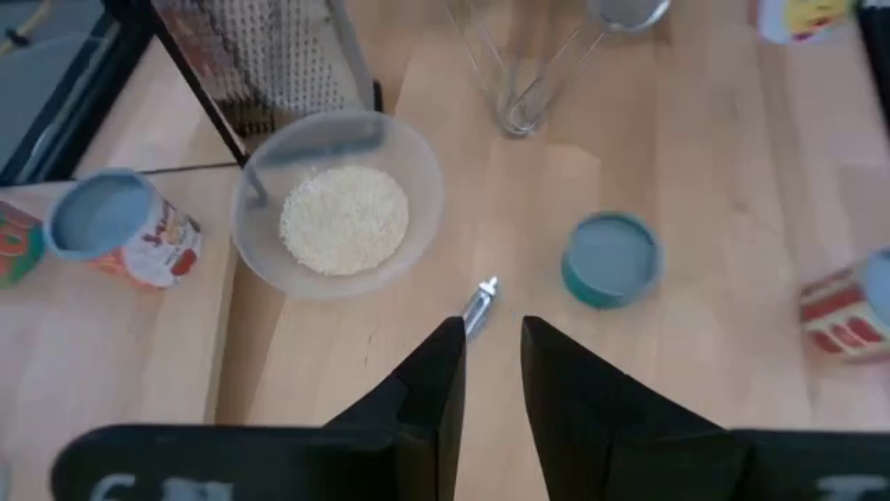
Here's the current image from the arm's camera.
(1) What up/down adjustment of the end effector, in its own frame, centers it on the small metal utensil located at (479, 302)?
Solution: down 0.087 m
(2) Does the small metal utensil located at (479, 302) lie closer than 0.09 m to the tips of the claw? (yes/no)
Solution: no
